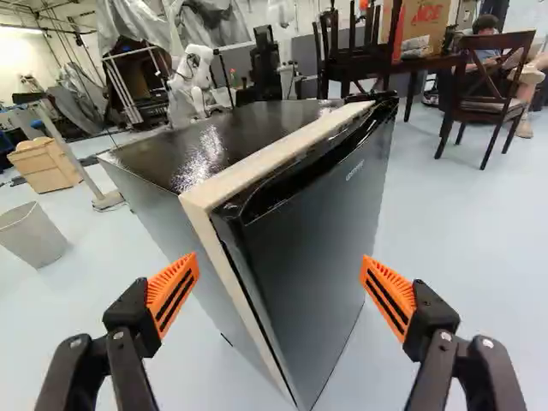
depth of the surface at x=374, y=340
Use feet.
Its depth is about 2.5 feet.
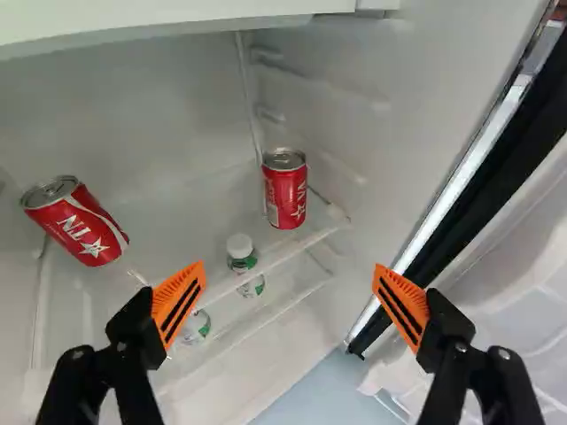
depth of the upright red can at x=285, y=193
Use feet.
Its depth is about 0.8 feet.
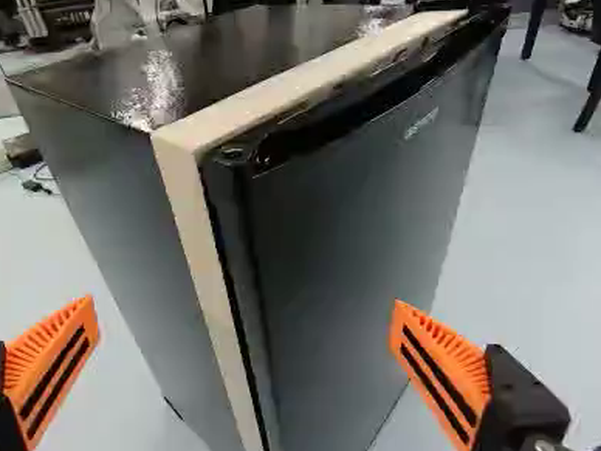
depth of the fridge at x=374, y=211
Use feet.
Its depth is about 1.2 feet.
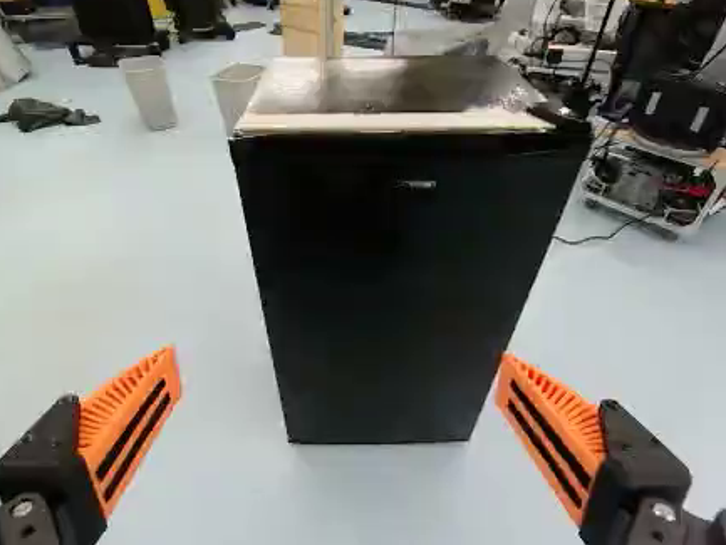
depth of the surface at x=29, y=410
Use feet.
Its depth is about 3.4 feet.
